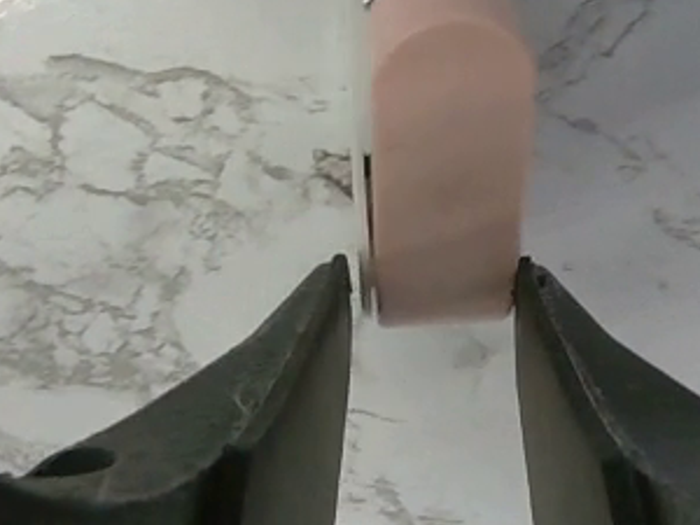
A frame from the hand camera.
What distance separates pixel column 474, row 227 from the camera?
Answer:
I'd estimate 13.7cm.
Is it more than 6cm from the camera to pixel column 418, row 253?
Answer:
Yes.
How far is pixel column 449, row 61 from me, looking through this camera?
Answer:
I'd estimate 11.8cm.
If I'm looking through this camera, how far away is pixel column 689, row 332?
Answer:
I'd estimate 18.9cm.
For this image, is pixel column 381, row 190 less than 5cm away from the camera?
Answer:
No.
